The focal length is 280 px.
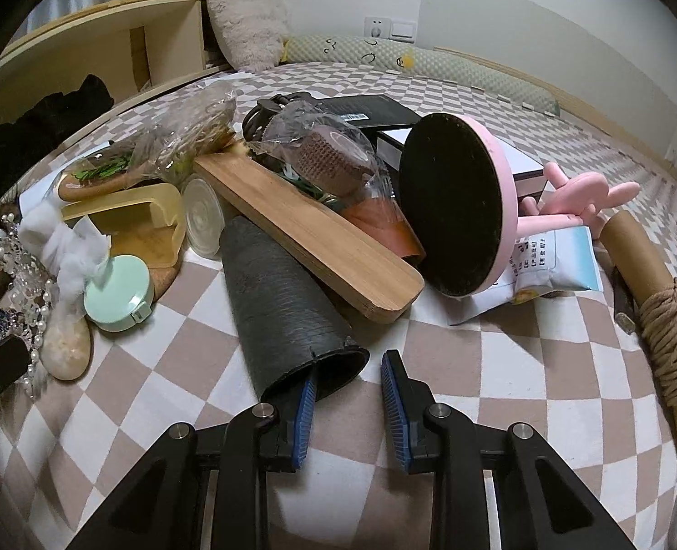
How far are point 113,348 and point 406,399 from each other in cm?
16.2

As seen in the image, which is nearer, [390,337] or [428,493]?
[428,493]

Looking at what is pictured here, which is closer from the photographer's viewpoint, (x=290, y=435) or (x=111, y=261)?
(x=290, y=435)

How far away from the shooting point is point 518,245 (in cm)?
11.7

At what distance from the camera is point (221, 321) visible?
5.53 inches

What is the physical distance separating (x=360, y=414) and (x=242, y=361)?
6.0 cm

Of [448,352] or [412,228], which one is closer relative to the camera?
[448,352]

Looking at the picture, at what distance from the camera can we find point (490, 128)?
0.359 meters

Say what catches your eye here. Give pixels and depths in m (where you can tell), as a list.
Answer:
- mint compact (117, 294): 0.127 m
- twine-wrapped cardboard tube (657, 300)
- black tube (280, 291): 0.110 m
- wooden board (303, 229): 0.130 m
- pink round mirror (457, 205)

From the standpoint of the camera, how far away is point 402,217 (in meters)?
0.162

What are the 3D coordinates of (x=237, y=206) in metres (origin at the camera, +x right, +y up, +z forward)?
(-0.056, 0.038, 0.145)

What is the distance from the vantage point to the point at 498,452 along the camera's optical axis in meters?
0.059

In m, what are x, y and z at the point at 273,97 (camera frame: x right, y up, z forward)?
(-0.054, 0.144, 0.190)

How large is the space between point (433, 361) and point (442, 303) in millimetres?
37

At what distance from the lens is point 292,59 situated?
0.690 meters

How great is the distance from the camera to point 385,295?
0.365 ft

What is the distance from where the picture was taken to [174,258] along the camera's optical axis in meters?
0.164

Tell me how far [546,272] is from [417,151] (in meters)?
0.090
